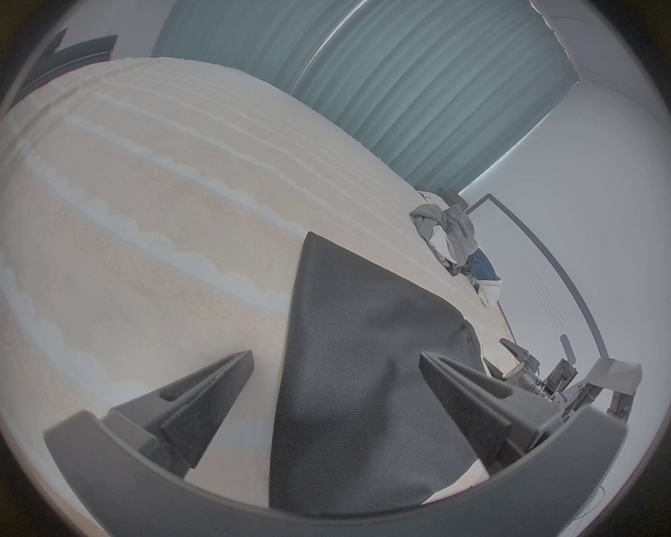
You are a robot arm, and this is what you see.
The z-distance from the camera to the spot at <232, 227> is 4.7 in.
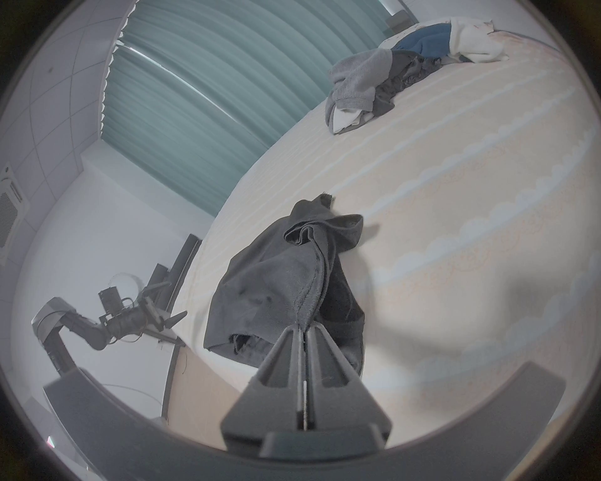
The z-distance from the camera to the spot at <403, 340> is 3.4 in.
